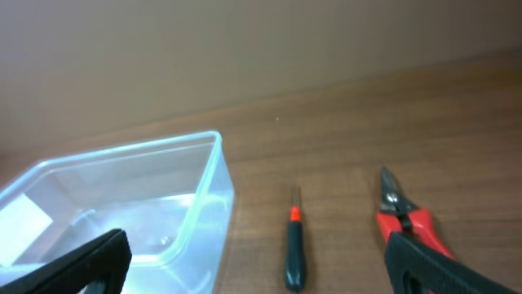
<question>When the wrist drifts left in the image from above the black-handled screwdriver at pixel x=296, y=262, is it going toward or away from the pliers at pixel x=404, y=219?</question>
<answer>away from</answer>
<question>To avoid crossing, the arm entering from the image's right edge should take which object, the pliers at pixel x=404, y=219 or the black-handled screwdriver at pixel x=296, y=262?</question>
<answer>the pliers</answer>
